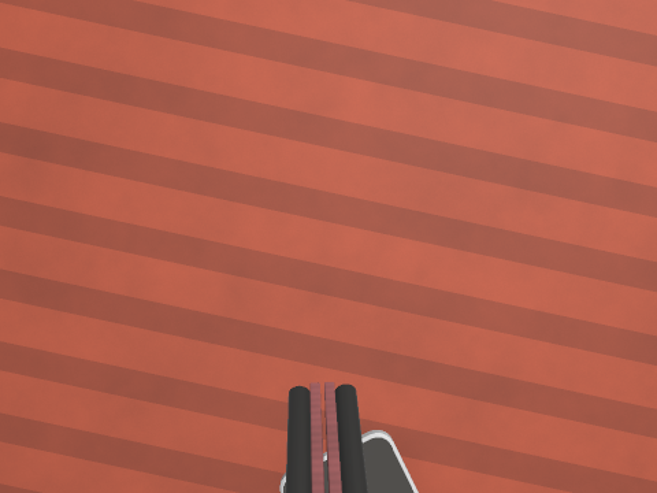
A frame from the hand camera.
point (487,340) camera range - 12.4 inches.
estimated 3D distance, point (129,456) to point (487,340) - 9.2 inches.
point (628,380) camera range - 12.5 inches.
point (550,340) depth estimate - 12.5 inches.
